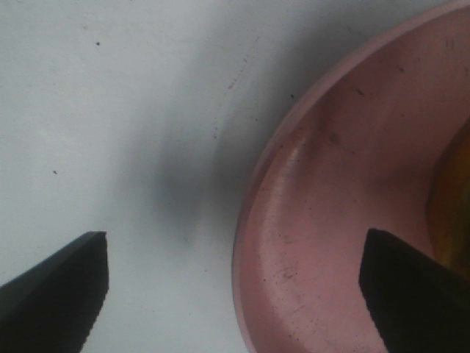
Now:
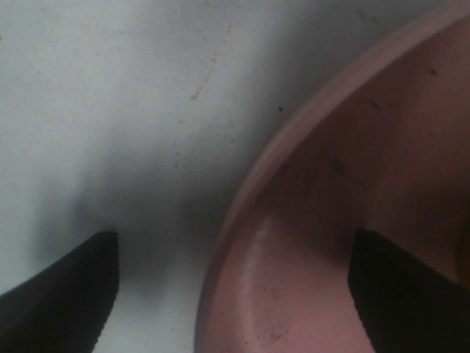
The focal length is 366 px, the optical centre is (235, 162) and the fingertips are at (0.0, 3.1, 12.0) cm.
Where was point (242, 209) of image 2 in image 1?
[264, 170]
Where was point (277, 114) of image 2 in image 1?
[289, 100]
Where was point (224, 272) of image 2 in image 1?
[250, 218]
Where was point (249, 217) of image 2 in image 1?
[269, 176]
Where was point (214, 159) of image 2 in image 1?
[242, 132]
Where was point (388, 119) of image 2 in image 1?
[372, 105]
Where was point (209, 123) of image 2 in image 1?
[240, 105]
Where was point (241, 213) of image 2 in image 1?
[263, 173]
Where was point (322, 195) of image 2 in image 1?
[324, 160]
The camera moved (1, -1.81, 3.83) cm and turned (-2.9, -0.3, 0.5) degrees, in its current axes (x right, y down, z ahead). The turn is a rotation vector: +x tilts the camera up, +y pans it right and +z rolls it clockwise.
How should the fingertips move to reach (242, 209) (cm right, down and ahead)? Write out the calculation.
In image 1: (264, 170)
Lens distortion: small
With the camera's turn undone = (264, 170) rotated by (2.9, 0.3, -0.5) degrees = (266, 151)
Shift in y = 151 - 209 = -58 px
Pixels from centre = 151 - 162 = -11 px
Depth = (focal length * move down - pixels from centre * move ahead) / shift = (366 * (-1.81) - (-11) * 3.83) / (-58) = (-662.46 - (-42.13)) / (-58) = -620.33 / (-58) = 10.7 cm
Right of the camera = (x - centre x) * depth / focal length = (242 - 235) * 10.7 / 366 = 0.2 cm
Down from the camera = (y - centre y) * depth / focal length = (209 - 162) * 10.7 / 366 = 1.4 cm
From the fingertips = (right, down, depth) - fingertips = (0.2, 1.4, 10.7) - (0.0, 3.1, 12.0) = (0.2, -1.7, -1.3) cm
Between the fingers? no
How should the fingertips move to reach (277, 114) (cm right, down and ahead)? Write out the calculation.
In image 1: (289, 100)
Lens distortion: small
With the camera's turn undone = (289, 100) rotated by (2.9, 0.3, -0.5) degrees = (291, 80)
Shift in y = 80 - 114 = -34 px
Pixels from centre = 80 - 162 = -82 px
Depth = (focal length * move down - pixels from centre * move ahead) / shift = (366 * (-1.81) - (-82) * 3.83) / (-34) = (-662.46 - (-314.06)) / (-34) = -348.4 / (-34) = 10.2 cm
Right of the camera = (x - centre x) * depth / focal length = (277 - 235) * 10.2 / 366 = 1.2 cm
Down from the camera = (y - centre y) * depth / focal length = (114 - 162) * 10.2 / 366 = -1.3 cm
From the fingertips = (right, down, depth) - fingertips = (1.2, -1.3, 10.2) - (0.0, 3.1, 12.0) = (1.2, -4.4, -1.8) cm
Between the fingers? no
